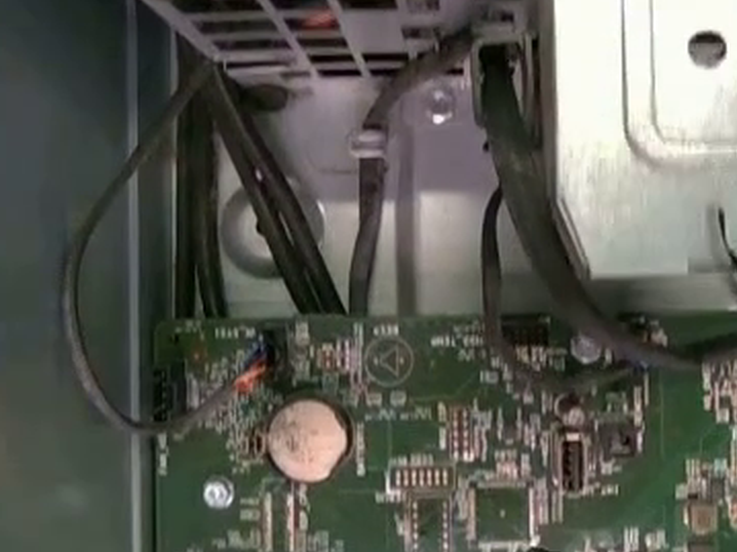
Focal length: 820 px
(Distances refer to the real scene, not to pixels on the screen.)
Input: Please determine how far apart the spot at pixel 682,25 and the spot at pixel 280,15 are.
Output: About 8.1 centimetres, straight-line.
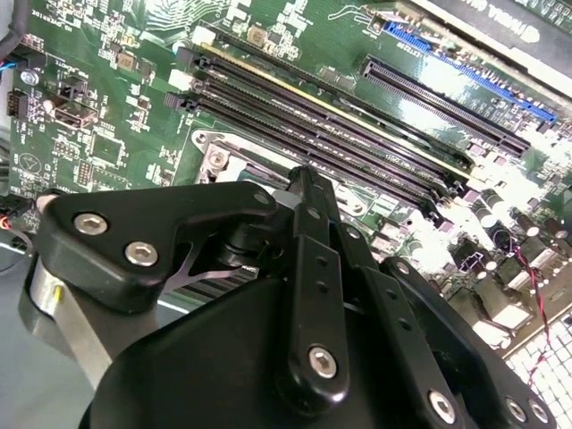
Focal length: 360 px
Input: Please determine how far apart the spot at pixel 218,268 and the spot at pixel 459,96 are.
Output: About 14.0 centimetres, straight-line.
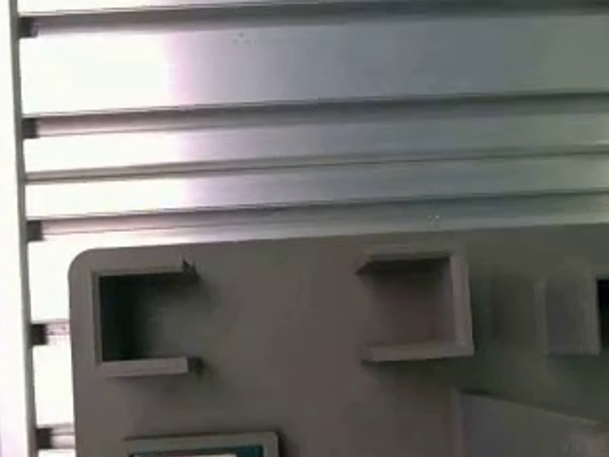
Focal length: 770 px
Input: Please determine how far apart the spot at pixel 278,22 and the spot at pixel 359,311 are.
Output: About 11.9 centimetres, straight-line.
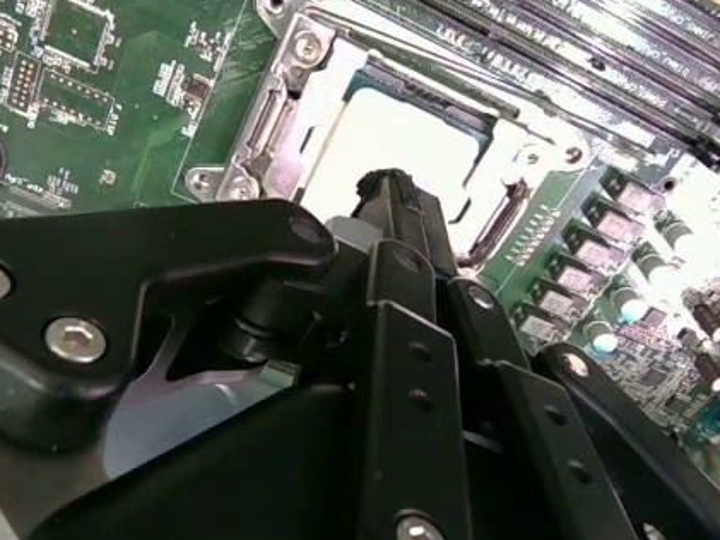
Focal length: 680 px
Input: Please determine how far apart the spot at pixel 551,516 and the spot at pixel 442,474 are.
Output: About 1.5 centimetres, straight-line.
